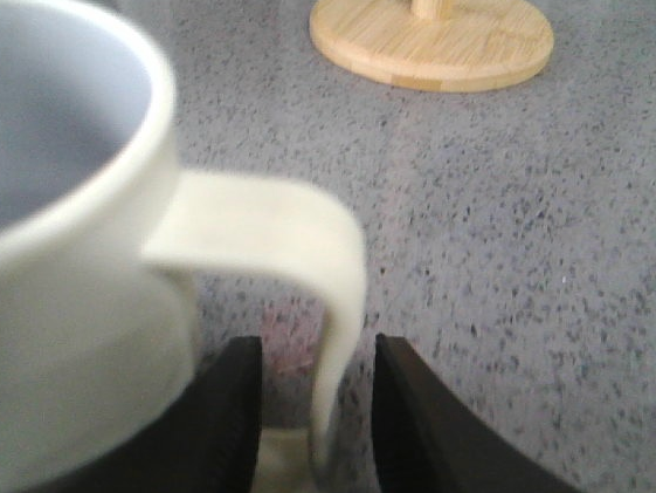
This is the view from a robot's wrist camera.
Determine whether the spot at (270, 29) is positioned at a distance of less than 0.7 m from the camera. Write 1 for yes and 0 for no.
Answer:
1
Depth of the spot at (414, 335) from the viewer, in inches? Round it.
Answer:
7 in
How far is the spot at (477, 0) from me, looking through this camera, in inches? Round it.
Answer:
13 in
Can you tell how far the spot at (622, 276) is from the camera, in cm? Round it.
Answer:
19 cm
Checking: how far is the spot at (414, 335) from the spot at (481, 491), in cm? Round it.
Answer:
10 cm
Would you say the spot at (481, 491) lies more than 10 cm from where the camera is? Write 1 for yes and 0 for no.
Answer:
0
